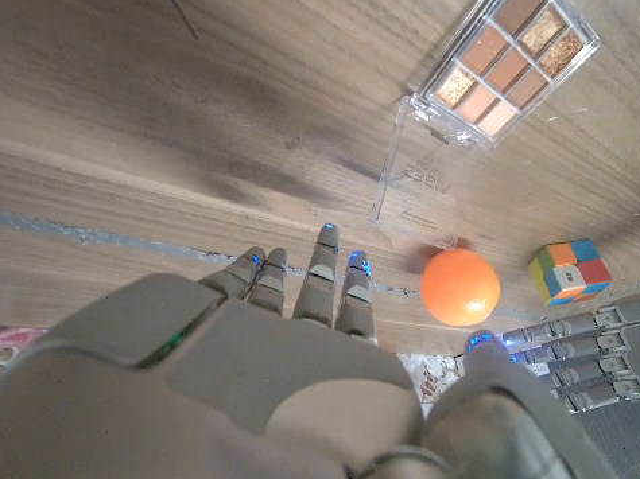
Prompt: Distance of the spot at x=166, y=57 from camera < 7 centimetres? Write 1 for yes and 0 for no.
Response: 0

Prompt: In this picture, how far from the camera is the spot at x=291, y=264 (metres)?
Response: 0.324 metres

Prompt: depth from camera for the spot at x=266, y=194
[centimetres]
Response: 23.4 centimetres

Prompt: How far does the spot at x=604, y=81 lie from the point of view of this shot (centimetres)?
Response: 17.0 centimetres

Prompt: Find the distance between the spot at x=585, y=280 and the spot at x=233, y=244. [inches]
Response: 14.2 inches

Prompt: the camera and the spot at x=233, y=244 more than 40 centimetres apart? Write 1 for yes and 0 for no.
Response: 0

